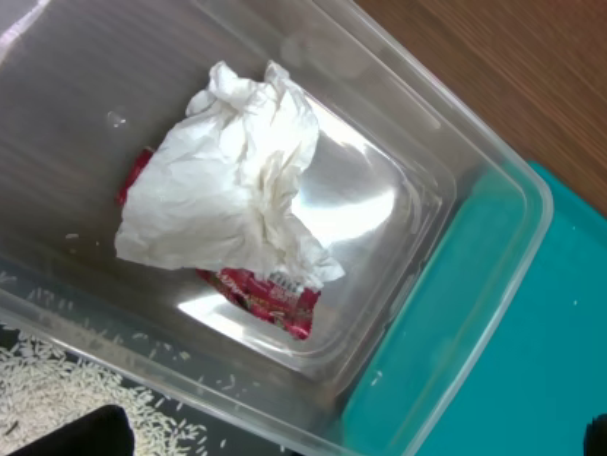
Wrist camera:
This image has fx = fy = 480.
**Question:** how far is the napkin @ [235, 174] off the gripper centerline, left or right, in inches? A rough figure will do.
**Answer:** The lateral move that lines the hand up with the napkin @ [235, 174] is 3 in to the left.

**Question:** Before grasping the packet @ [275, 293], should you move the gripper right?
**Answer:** nope

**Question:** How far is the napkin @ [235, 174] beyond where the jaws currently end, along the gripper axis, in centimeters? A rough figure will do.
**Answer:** In the pointing direction, the distance still to close between the jaws and the napkin @ [235, 174] is 18 cm.

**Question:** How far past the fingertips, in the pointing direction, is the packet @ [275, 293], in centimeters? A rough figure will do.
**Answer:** Along the gripper's pointing direction, the packet @ [275, 293] lies ahead of the fingertips by 17 cm.

